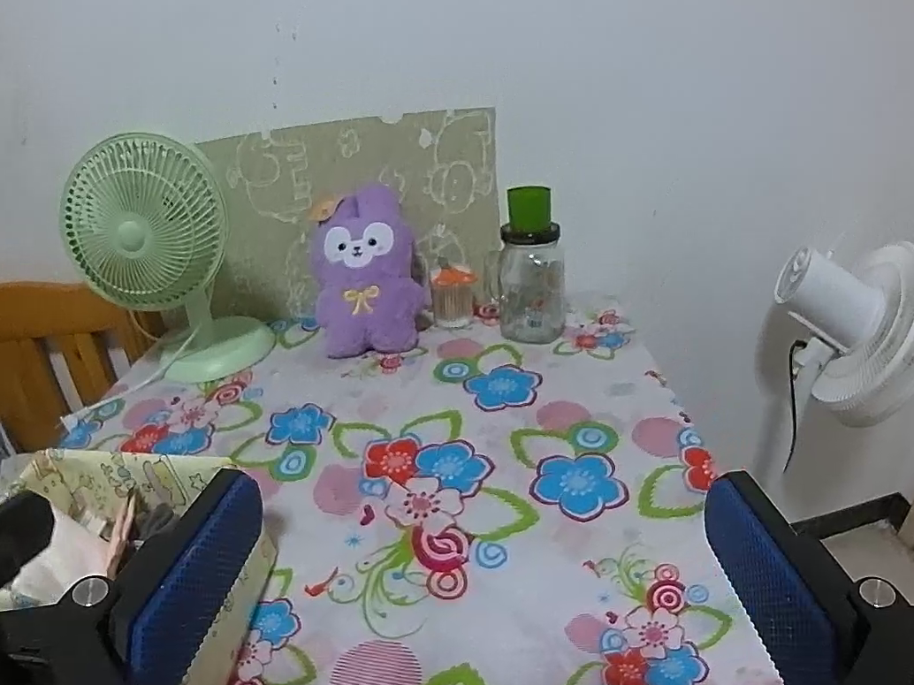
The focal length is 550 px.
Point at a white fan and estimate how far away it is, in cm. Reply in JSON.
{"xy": [881, 319], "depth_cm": 61.7}
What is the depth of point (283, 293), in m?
0.793
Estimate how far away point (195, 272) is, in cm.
56.7
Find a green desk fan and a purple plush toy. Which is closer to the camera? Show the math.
Green desk fan: pixel (144, 208), depth ≈ 50.6 cm
Purple plush toy: pixel (361, 252), depth ≈ 67.2 cm
Comparison: 50.6 < 67.2
Closer: green desk fan
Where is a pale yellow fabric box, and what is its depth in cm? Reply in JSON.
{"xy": [90, 479], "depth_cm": 33.7}
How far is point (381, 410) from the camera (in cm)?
56.0
